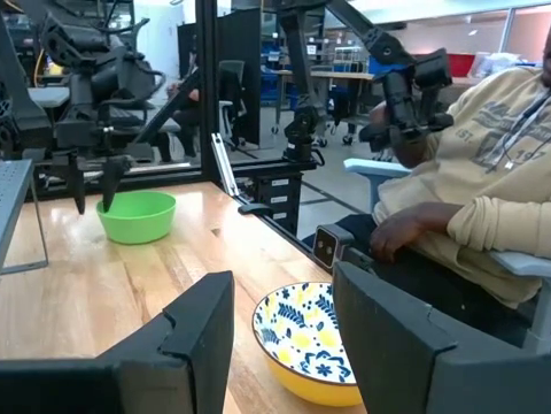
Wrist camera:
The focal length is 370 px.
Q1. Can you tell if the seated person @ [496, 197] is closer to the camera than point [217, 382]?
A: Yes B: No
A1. B

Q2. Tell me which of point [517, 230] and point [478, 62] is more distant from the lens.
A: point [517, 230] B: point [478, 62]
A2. B

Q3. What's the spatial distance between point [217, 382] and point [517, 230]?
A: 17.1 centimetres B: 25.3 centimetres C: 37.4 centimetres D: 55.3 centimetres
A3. D

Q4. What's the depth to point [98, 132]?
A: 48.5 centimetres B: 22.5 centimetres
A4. A

